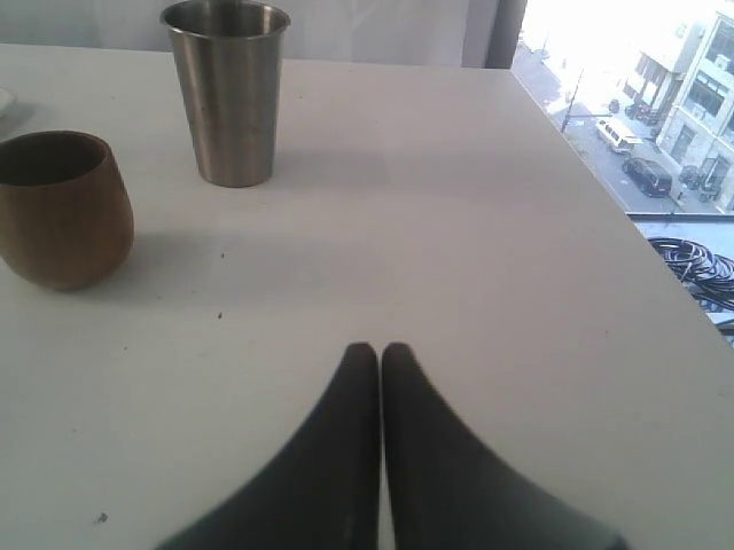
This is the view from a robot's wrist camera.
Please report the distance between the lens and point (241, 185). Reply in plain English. The distance from the camera to point (241, 185) is 45.5 centimeters.
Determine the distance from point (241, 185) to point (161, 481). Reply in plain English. From point (241, 185) to point (161, 481) it is 25.5 centimeters.
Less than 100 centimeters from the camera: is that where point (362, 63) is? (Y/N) Y
